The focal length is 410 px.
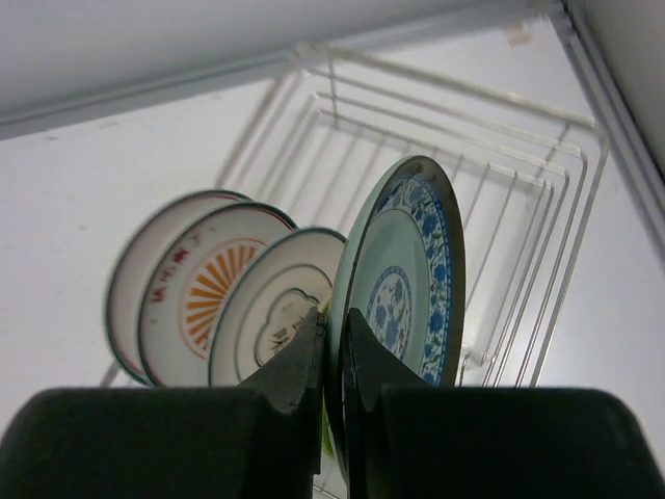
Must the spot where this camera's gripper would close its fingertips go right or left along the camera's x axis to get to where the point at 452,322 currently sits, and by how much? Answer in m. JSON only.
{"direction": "right", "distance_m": 0.066}

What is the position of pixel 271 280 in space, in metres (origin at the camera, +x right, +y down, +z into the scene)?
(-0.047, 0.020, 0.291)

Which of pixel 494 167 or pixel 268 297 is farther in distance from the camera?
pixel 494 167

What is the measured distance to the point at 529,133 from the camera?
448mm

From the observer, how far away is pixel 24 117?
0.543 m

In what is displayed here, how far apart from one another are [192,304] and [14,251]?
1.075 feet

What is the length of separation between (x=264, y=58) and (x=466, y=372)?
1.467ft

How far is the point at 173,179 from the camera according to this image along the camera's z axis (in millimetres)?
486

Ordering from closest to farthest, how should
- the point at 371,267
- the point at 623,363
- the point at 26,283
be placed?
the point at 371,267 → the point at 623,363 → the point at 26,283

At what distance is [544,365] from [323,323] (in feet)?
1.086

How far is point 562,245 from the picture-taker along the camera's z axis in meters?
0.407

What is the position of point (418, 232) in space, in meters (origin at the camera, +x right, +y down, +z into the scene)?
(0.039, -0.010, 0.196)

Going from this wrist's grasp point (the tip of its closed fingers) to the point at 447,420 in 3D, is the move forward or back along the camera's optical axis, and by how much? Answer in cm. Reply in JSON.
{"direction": "back", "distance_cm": 11.6}

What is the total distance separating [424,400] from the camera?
3.4 cm

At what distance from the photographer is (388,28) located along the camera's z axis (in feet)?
1.703

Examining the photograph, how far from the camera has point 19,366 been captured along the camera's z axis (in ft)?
1.425

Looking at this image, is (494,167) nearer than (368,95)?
Yes

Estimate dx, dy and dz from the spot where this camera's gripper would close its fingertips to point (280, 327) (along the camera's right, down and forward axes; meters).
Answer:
(-0.042, 0.034, 0.162)

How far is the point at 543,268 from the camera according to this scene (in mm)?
404

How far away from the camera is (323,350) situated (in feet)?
0.352

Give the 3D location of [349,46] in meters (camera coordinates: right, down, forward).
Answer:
(0.016, -0.263, 0.518)

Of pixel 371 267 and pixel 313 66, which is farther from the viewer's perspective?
pixel 313 66

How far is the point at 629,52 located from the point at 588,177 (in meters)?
0.149

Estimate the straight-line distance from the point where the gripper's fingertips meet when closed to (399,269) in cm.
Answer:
5.3

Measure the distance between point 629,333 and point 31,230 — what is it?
2.156 ft

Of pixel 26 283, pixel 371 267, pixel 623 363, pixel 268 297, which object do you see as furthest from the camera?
pixel 26 283

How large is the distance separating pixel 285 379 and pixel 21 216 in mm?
561
